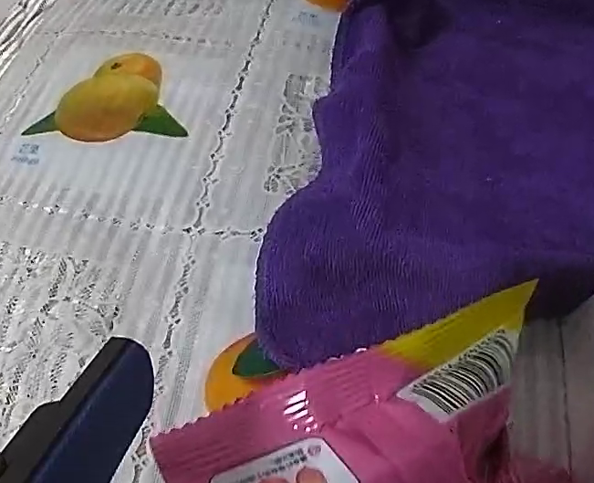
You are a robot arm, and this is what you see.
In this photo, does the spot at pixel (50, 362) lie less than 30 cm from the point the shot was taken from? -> yes
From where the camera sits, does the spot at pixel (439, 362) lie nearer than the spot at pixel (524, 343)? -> yes
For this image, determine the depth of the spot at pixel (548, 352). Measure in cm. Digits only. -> 19.5
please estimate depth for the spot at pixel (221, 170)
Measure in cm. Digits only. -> 24.6
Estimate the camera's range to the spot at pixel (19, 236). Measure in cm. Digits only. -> 22.7
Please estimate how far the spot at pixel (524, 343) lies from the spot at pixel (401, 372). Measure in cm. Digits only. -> 9.4
